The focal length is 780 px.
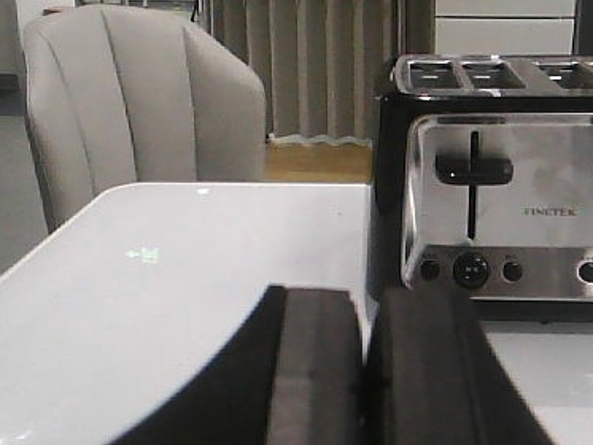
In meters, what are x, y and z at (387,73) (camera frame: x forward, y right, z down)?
(0.668, 0.079, -0.129)

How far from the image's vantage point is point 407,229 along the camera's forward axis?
56.6 centimetres

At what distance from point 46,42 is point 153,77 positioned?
0.707 ft

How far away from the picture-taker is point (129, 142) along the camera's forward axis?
5.031 ft

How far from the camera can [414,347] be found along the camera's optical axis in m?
0.099

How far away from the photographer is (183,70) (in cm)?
160.8

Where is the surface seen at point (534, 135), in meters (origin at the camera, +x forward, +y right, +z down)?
(0.531, 0.166, -0.060)

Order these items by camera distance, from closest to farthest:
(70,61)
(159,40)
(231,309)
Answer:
(231,309) → (70,61) → (159,40)

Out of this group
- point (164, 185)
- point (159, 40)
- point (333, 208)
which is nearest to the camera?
point (333, 208)

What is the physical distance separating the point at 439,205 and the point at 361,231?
23.8 cm

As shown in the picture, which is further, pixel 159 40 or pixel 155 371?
pixel 159 40

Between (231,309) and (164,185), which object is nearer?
(231,309)

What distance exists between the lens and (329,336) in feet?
0.340

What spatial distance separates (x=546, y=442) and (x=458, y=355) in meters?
0.018

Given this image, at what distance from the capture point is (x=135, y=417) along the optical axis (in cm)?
49.9

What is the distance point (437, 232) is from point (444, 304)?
46.2 cm

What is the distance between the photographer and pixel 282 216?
2.764 feet

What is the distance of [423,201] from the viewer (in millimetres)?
557

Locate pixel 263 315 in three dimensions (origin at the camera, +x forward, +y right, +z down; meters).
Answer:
(0.110, -0.004, 0.013)

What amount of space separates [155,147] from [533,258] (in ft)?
3.705

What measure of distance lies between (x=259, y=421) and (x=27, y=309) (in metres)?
0.612

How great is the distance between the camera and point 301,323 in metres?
0.106

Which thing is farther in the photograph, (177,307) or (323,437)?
(177,307)
